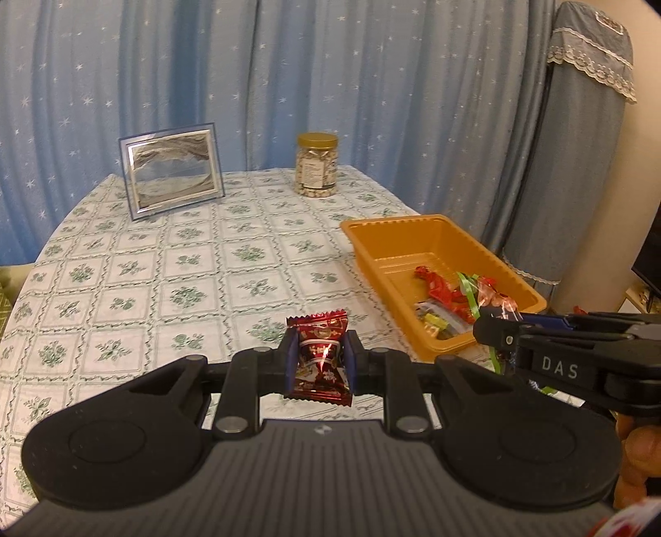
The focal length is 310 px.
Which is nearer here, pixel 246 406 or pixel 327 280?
pixel 246 406

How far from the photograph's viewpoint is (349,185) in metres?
0.802

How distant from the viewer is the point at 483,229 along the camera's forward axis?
138.9 centimetres

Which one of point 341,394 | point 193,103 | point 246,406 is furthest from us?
point 193,103

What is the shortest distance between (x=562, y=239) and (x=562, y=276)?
239 millimetres

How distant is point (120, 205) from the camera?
61.3 centimetres

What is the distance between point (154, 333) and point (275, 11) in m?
0.844

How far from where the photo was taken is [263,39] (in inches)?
26.86

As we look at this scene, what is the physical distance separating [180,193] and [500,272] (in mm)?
625

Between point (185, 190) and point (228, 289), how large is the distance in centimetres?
30.9

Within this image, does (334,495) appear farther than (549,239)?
No

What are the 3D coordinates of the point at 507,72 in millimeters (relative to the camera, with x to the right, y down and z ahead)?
(795, -812, 967)

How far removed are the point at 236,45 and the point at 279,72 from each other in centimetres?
17.3

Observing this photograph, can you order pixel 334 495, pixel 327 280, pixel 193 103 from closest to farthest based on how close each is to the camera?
pixel 334 495 < pixel 327 280 < pixel 193 103

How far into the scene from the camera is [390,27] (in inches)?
31.85

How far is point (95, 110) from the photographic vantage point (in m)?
0.622

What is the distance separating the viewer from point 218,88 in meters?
0.706

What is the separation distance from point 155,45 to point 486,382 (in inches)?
37.70

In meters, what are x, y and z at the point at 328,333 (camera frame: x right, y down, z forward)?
(0.003, 0.036, 0.153)

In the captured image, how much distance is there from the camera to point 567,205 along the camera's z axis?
3.293ft

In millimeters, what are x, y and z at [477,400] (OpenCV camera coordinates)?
(39, 35, 65)

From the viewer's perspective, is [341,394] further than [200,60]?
No

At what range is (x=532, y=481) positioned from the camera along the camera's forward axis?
35 mm
